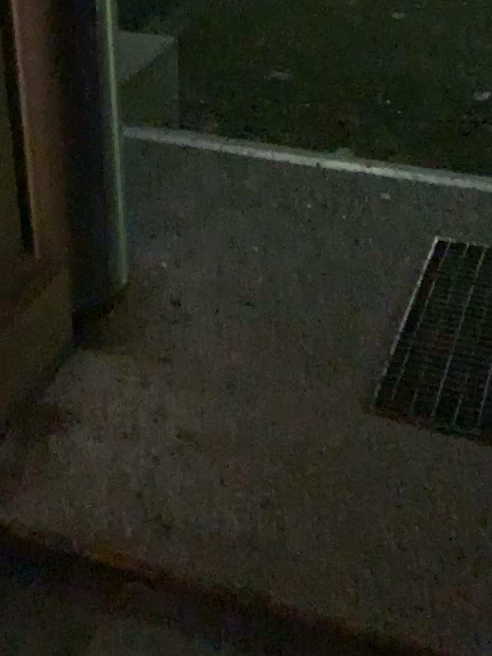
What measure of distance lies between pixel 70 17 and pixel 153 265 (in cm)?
73

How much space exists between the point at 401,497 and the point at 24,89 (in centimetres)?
96

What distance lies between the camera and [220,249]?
2624 mm

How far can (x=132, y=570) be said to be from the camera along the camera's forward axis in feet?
5.77

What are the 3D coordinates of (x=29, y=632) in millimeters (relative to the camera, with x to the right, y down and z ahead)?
(-324, 452, 1676)

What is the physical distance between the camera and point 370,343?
2.32 m

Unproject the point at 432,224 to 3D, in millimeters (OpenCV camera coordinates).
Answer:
(460, -257, 2738)

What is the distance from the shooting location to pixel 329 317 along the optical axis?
7.87ft

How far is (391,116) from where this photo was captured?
4350 mm

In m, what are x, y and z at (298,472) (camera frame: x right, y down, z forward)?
(0.09, 0.25, 1.95)

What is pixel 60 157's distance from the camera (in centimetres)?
209

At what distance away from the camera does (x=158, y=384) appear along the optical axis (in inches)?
85.5

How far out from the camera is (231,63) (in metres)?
4.72

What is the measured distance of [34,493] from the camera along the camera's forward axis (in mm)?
1891
